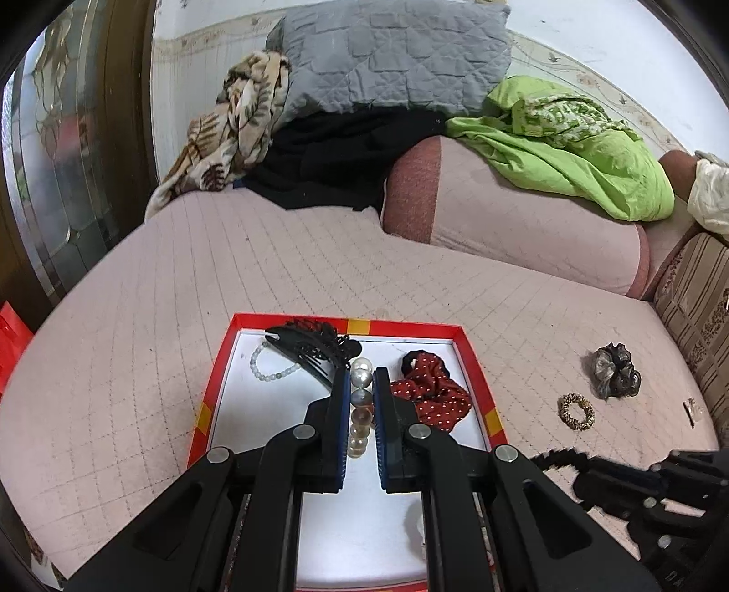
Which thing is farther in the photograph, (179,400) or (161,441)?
(179,400)

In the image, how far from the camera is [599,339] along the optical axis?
1.211 feet

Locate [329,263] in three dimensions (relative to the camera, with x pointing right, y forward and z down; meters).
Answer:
(-0.050, 0.429, -0.063)

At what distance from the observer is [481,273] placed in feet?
1.557

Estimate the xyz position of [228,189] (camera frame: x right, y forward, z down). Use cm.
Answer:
(-32.0, 58.1, -27.7)

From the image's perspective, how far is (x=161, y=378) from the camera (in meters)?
0.236

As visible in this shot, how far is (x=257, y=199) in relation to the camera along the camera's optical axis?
21.68 inches

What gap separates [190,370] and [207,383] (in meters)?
0.061

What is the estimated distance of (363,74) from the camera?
18.71 inches

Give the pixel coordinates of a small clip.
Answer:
(692,407)

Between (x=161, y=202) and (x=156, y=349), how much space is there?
1.649ft

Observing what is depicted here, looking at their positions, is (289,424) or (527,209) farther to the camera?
(527,209)

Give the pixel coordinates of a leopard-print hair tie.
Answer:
(576, 411)

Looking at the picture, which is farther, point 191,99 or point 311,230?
point 191,99

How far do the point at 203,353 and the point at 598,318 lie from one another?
2.202ft

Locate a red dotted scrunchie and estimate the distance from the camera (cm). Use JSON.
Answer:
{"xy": [433, 391], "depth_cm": 23.8}

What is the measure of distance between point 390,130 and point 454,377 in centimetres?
50.0

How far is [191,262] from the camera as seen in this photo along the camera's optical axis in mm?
392

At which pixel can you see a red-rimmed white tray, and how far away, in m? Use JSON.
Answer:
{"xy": [412, 328], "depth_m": 0.313}

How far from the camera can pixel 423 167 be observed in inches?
20.03

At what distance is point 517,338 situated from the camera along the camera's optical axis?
1.165ft

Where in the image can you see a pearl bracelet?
(359, 377)

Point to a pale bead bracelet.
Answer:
(269, 369)
